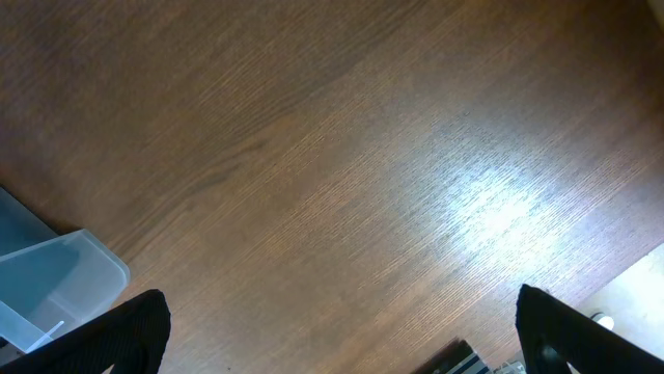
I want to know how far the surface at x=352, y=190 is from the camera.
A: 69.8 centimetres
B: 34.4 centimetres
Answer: B
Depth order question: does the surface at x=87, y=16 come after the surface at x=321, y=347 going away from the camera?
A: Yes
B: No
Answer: B
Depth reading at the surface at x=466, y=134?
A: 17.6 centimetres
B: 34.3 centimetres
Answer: B
